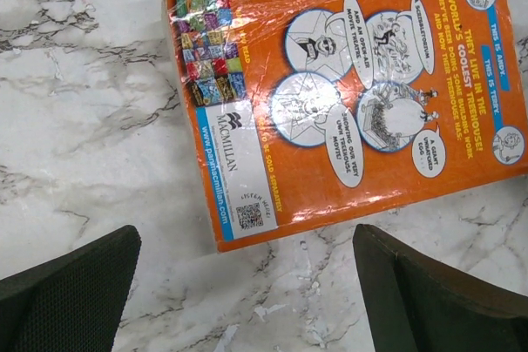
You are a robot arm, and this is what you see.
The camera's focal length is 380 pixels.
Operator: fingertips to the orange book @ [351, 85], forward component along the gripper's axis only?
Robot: ~0.087 metres
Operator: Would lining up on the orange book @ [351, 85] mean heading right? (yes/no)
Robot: yes
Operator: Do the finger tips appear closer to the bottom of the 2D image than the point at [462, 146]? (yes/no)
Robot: yes
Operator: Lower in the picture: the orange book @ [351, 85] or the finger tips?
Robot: the finger tips
